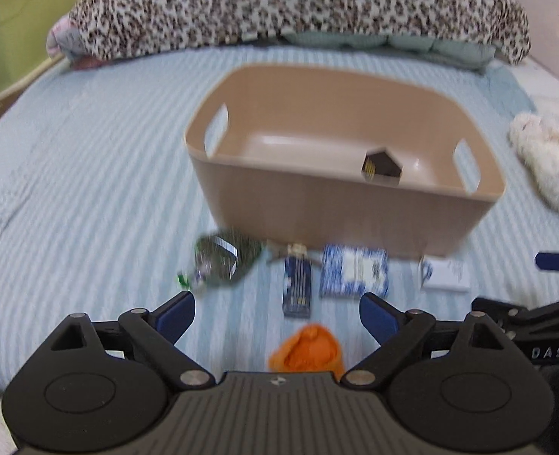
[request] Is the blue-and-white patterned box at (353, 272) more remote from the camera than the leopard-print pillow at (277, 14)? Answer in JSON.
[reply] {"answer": false}
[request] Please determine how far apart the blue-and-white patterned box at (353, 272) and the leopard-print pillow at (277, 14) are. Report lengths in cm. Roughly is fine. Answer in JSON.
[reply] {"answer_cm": 64}
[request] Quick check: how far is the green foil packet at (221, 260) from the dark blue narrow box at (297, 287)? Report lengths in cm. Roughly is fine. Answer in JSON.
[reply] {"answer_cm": 7}
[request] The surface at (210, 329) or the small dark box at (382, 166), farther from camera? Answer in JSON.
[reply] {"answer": "small dark box at (382, 166)"}
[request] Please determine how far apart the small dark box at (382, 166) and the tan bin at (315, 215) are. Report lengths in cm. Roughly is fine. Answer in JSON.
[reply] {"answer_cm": 15}
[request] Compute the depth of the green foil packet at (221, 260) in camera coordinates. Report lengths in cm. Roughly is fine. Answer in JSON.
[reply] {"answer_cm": 25}
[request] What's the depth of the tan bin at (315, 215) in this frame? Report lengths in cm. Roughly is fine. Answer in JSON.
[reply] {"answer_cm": 23}
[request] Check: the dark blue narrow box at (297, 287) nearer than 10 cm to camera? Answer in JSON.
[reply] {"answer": false}
